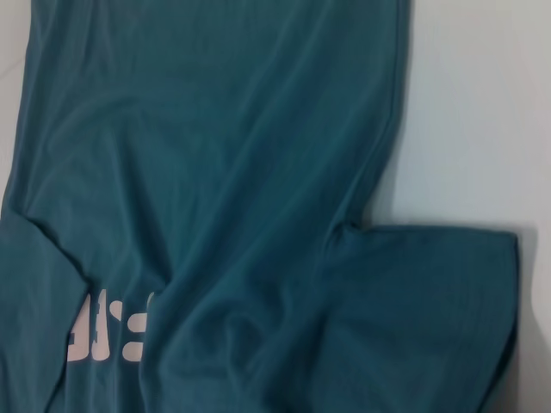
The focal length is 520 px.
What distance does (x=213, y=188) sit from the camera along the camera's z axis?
34.7cm

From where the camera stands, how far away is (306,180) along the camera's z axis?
11.28 inches

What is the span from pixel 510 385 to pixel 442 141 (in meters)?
0.108

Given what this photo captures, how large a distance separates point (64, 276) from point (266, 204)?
24.5 centimetres

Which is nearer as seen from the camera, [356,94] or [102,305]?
[356,94]

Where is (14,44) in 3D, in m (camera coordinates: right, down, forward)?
(-0.363, -0.225, 0.717)

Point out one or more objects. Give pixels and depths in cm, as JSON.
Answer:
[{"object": "shirt", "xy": [240, 171], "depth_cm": 31.9}]

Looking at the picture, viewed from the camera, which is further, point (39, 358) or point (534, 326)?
point (39, 358)

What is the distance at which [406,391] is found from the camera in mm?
226

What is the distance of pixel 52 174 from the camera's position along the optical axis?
1.719ft

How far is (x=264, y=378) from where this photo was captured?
0.874 feet

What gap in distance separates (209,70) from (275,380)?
220 millimetres

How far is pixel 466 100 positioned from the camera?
237 mm

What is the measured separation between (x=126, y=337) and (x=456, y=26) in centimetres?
28.8

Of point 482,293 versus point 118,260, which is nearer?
point 482,293

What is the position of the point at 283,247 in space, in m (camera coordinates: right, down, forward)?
(0.002, 0.021, 0.287)

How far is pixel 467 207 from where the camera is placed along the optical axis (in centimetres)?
22.9

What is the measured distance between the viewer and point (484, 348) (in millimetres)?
212
